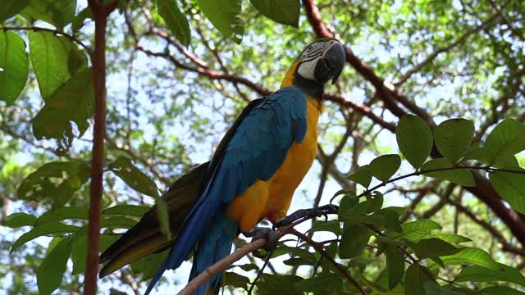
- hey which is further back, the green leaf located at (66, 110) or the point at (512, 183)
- the point at (512, 183)
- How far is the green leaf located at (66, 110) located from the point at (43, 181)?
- 9.8 centimeters
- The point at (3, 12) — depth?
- 127.4 centimeters
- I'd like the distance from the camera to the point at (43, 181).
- 126.5 centimeters
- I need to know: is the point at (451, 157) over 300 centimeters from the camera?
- no
